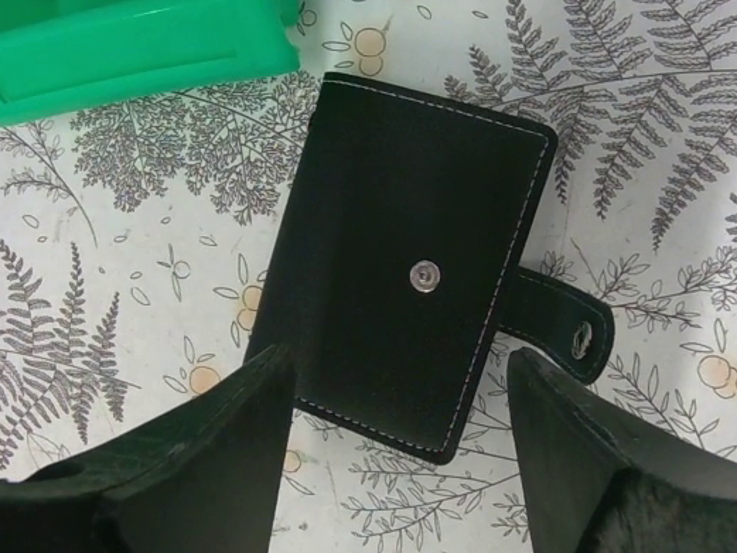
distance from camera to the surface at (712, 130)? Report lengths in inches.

6.8 inches from the camera.

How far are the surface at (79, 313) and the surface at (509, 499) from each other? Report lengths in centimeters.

Roughly 17.5 centimeters.

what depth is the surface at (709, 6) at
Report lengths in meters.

Roughly 0.172 meters from the viewpoint.

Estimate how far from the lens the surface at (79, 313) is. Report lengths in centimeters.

Its depth is about 24.4 centimeters.

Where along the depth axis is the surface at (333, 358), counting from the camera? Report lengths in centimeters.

The depth is 18.9 centimeters.

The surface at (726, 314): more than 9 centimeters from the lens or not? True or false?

True.

